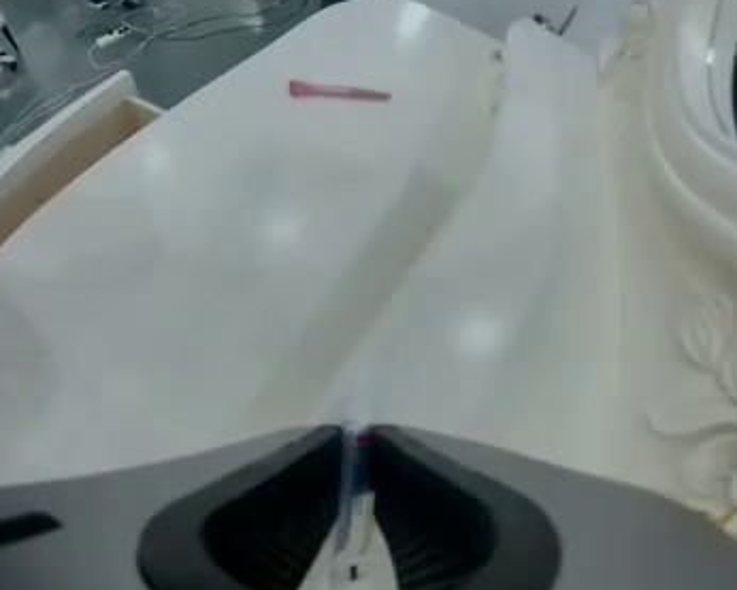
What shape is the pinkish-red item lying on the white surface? It is long and slim, wider at one end and narrowing toward the other.
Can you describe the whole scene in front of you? I'm looking down at a glossy white tabletop with a slim pinkish-red item lying on it, and my gripper is at the bottom of the view. Ornate white carved decoration runs along the right side, and what looks like an open drawer is at the left. Beyond the table there is a grey floor with loose cables.
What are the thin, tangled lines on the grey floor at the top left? They look like electrical cables.
What depth does the camera see the thin red makeup pencil located at 339,90 at? Roughly is fine. 33cm
If you stretched a string from pixel 173,265 straight to the thin red makeup pencil located at 339,90, how long would it be? Roughly is fine. 27cm
